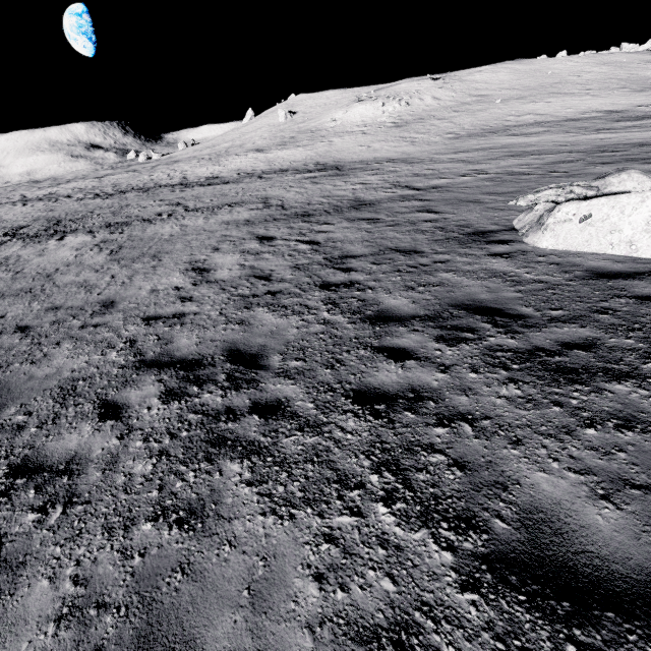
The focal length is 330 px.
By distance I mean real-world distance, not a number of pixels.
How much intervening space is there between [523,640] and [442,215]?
11813 mm

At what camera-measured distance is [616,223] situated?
6.69 m

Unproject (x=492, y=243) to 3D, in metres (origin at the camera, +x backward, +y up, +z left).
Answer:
(-8.50, 2.14, -4.37)

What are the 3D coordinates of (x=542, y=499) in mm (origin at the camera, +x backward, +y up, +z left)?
(-2531, -1357, -1689)

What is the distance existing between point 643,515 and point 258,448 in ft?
10.5

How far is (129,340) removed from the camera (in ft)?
21.8

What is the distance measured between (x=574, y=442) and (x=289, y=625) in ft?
9.04

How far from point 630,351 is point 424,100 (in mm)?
56121

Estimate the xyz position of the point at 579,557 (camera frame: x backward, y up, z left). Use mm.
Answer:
(-2160, -1542, -1684)

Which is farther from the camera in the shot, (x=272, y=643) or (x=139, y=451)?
(x=139, y=451)

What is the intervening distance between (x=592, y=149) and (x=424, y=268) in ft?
65.9

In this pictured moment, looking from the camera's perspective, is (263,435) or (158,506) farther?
(263,435)

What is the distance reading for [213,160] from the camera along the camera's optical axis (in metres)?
48.1

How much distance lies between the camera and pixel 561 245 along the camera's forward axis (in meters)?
7.38

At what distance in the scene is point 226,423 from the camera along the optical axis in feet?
12.9

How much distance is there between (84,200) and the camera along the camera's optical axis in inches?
1284

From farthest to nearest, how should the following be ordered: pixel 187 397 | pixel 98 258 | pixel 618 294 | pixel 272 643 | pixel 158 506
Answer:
1. pixel 98 258
2. pixel 618 294
3. pixel 187 397
4. pixel 158 506
5. pixel 272 643

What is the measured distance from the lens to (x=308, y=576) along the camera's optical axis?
2328mm

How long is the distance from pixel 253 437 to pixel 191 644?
175 centimetres

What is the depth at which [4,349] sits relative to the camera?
718 centimetres

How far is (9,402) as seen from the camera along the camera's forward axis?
17.2 feet

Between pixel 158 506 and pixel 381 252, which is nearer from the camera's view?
pixel 158 506

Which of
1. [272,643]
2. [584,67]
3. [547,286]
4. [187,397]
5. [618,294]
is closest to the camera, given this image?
[272,643]
